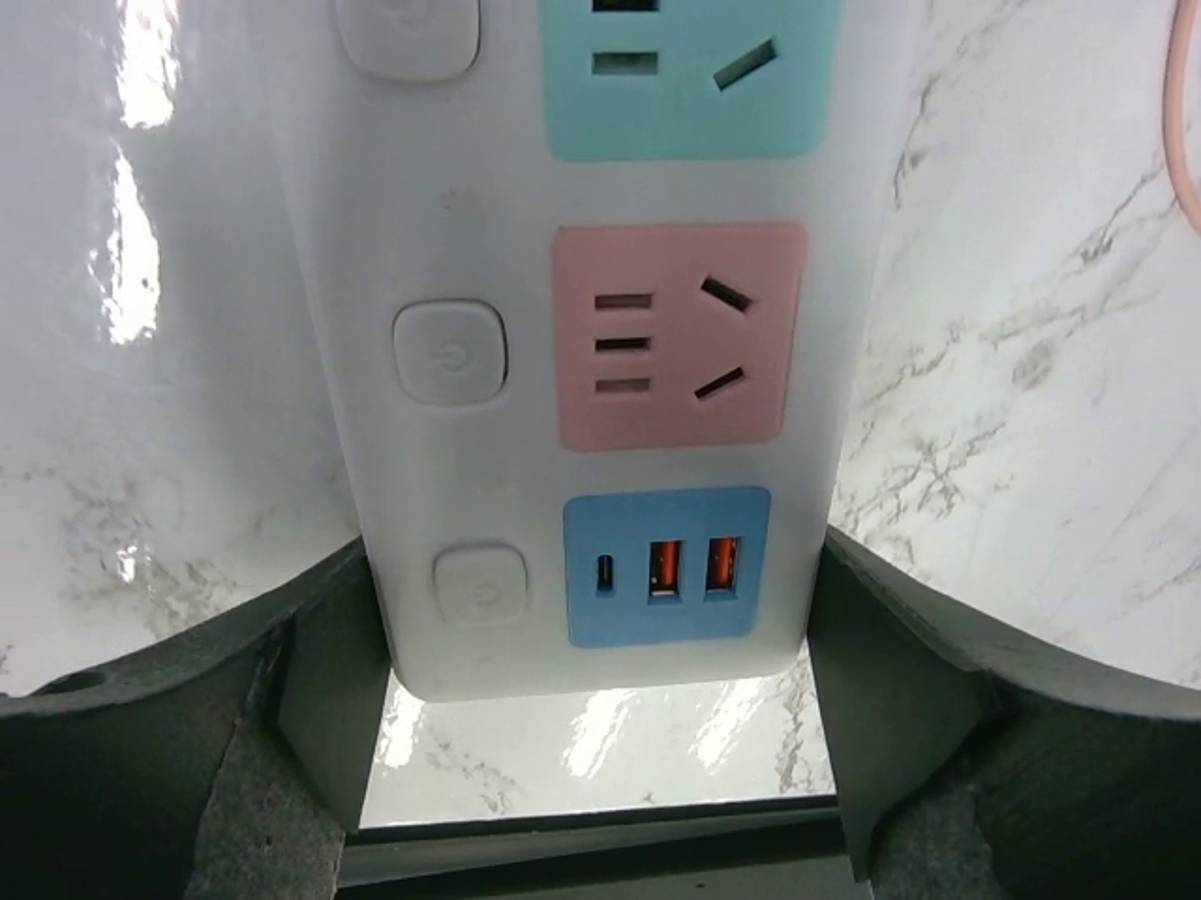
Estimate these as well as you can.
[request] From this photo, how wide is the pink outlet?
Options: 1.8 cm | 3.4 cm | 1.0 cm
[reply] 3.4 cm
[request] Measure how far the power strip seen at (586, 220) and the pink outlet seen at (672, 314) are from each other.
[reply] 1.7 cm
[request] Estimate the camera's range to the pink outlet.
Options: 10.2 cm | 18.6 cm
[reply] 10.2 cm
